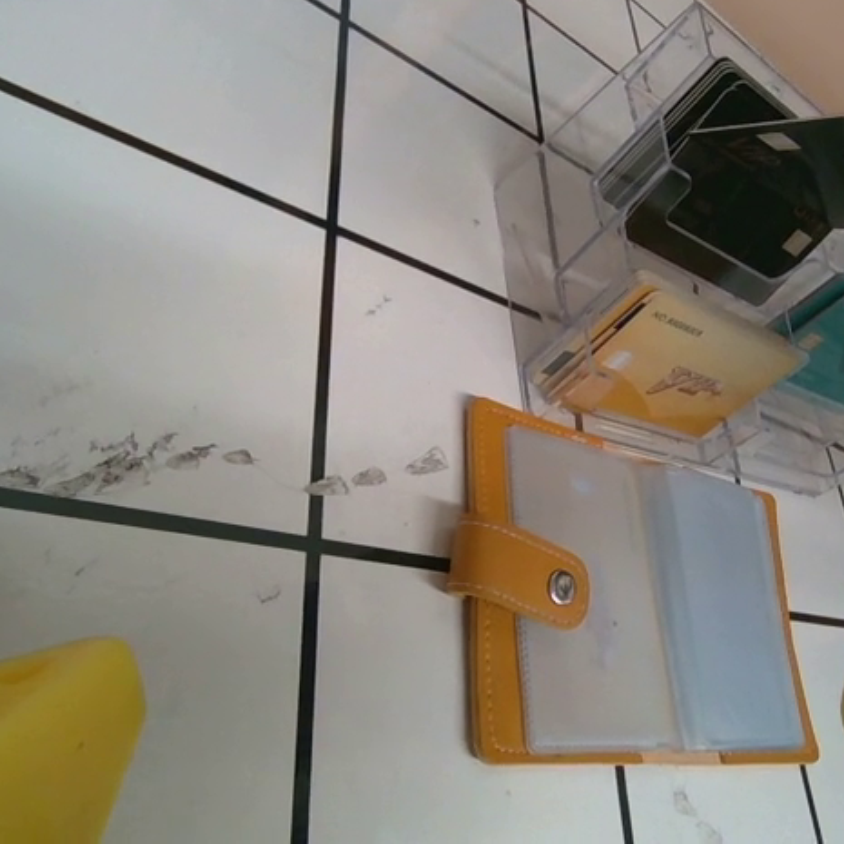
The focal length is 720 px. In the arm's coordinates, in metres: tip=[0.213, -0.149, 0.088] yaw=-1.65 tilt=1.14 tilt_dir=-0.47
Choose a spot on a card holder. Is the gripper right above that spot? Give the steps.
Card holder: pixel (634, 643)
Where the gripper would land: (243, 733)
Offset right in the image: about 0.113 m
Offset up in the image: about 0.033 m
Image right, in the arm's axes = (cos(yaw), sin(yaw)) = (cos(-1.65), sin(-1.65)) = (-0.079, -0.997)
Image up, in the arm's axes = (-sin(yaw), cos(yaw)) = (0.997, -0.079)
Move = offset right * image right + offset up * image up = 0.113 * (-0.079, -0.997) + 0.033 * (0.997, -0.079) = (0.024, -0.115) m
Target = tip + move = (0.213, -0.149) + (0.024, -0.115) = (0.237, -0.264) m
Distance to move = sqrt(0.024^2 + (-0.115)^2) = 0.117 m
Lined up (within 0.02 m)? 0.117 >= 0.02, so no
